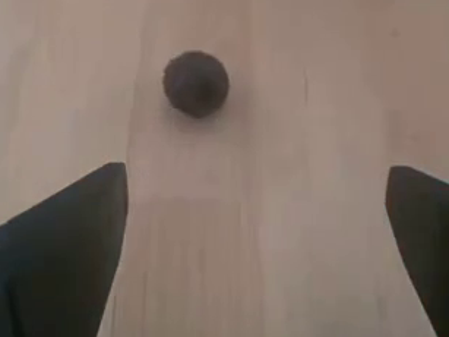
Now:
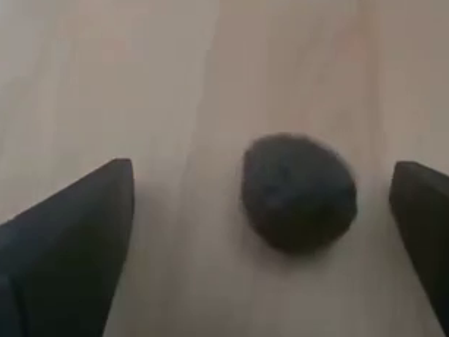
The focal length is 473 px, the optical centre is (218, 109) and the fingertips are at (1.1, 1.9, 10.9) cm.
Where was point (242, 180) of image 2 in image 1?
[164, 83]
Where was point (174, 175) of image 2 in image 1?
[128, 89]
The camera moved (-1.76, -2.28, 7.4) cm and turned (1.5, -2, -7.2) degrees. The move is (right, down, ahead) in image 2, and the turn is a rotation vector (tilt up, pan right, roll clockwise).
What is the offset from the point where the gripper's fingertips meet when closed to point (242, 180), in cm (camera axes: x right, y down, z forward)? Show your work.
In image 1: (164, 83)
Lens distortion: small
With the camera's turn undone = (164, 83) rotated by (-1.5, 2, 7.2) degrees = (184, 90)
Parallax in y = 90 − 180 = -90 px
Pixels from centre = 90 − 109 = -19 px
Depth = (focal length × move down − pixels from centre × move ahead) / parallax = (473 × (-2.28) − (-19) × 7.4) / (-90) = (-1078.44 − (-140.6)) / (-90) = -937.84 / (-90) = 10.4 cm
Right of the camera = (x − centre x) × depth / focal length = (242 − 218) × 10.4 / 473 = 0.5 cm
Down from the camera = (y − centre y) × depth / focal length = (180 − 109) × 10.4 / 473 = 1.6 cm
From the fingertips = (right, down, depth) − fingertips = (0.5, 1.6, 10.4) − (1.1, 1.9, 10.9) = (-0.6, -0.3, -0.5) cm
Is that point where the fingertips would close? yes
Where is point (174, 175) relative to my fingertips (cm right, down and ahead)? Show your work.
In image 1: (128, 89)
Lens distortion: small
With the camera's turn undone = (128, 89) rotated by (-1.5, 2, 7.2) degrees = (147, 91)
Parallax in y = 91 − 175 = -84 px
Pixels from centre = 91 − 109 = -18 px
Depth = (focal length × move down − pixels from centre × move ahead) / parallax = (473 × (-2.28) − (-18) × 7.4) / (-84) = (-1078.44 − (-133.2)) / (-84) = -945.24 / (-84) = 11.3 cm
Right of the camera = (x − centre x) × depth / focal length = (174 − 218) × 11.3 / 473 = -1.1 cm
Down from the camera = (y − centre y) × depth / focal length = (175 − 109) × 11.3 / 473 = 1.6 cm
From the fingertips = (right, down, depth) − fingertips = (-1.1, 1.6, 11.3) − (1.1, 1.9, 10.9) = (-2.2, -0.3, 0.4) cm
Is that point where the fingertips would close? maybe
